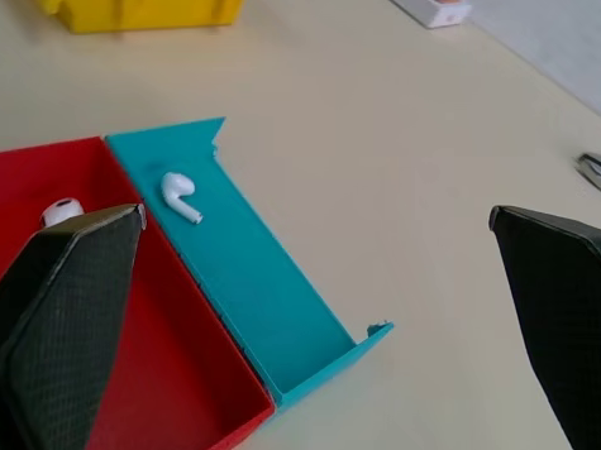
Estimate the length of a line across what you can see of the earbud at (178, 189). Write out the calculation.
Physical span: about 2.6 cm
Opposite edges: (174, 172), (185, 217)
Apparent span = sqrt((185 - 174)^2 + (217 - 172)^2) = 46 px
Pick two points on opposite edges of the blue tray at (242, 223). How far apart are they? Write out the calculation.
Physical span: about 15.5 cm
Opposite edges: (179, 125), (338, 371)
Apparent span = sqrt((338 - 179)^2 + (371 - 125)^2) = 293 px
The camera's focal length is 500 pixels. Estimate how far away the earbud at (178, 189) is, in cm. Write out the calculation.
Depth = focal length * physical span / apparent span = 500 * 2.6 / 46 = 28.3 cm
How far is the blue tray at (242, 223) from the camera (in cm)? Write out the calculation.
Depth = focal length * physical span / apparent span = 500 * 15.5 / 293 = 26.5 cm
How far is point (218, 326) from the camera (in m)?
0.200
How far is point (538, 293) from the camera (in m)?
0.084
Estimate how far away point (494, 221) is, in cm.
10.5
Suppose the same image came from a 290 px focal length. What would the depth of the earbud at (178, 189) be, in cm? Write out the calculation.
Depth = focal length * physical span / apparent span = 290 * 2.6 / 46 = 16.4 cm
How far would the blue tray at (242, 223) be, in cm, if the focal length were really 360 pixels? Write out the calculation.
Depth = focal length * physical span / apparent span = 360 * 15.5 / 293 = 19.0 cm
